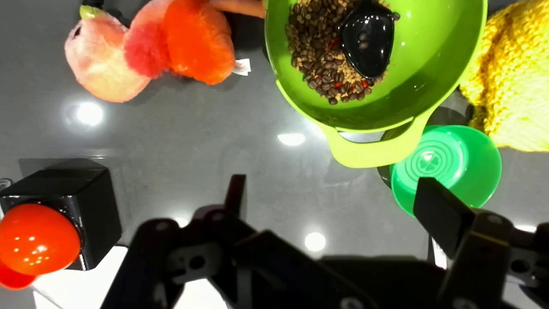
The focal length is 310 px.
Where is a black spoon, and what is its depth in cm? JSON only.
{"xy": [366, 29], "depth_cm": 31.6}
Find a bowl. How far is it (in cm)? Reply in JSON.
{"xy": [456, 157], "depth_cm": 39.1}
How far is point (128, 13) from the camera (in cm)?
35.1
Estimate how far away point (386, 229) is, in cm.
44.1
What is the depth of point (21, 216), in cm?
33.8
